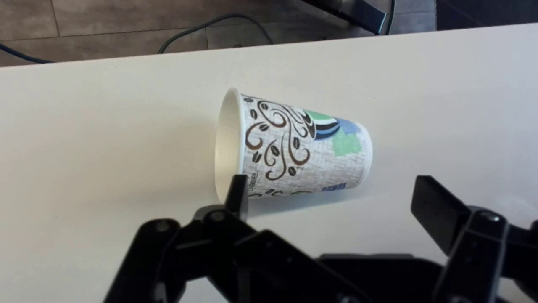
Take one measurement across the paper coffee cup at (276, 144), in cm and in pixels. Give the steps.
Actual span: about 12.6 cm
Edges: (215, 144), (371, 144)
Span in the image = 371 - 215 = 156 px
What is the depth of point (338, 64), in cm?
29.2
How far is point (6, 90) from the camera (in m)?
0.24
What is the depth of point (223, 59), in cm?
26.9
